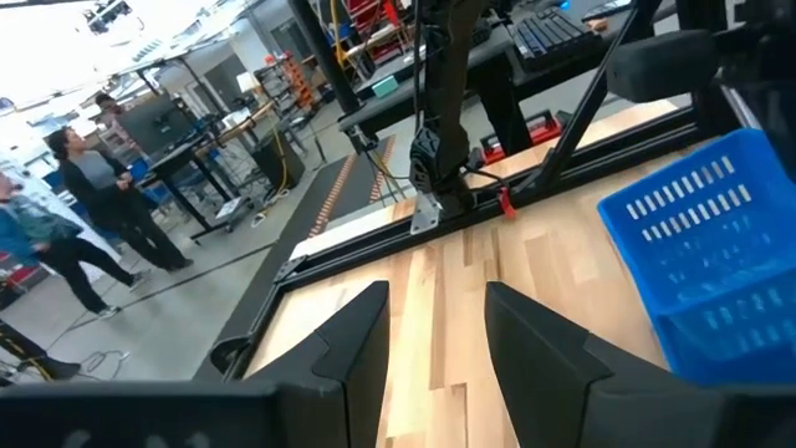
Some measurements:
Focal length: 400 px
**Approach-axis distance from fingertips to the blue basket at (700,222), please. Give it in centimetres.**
That'd be 22.7 cm.

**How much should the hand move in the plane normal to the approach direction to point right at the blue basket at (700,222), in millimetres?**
Move the gripper 245 mm right and 56 mm down.

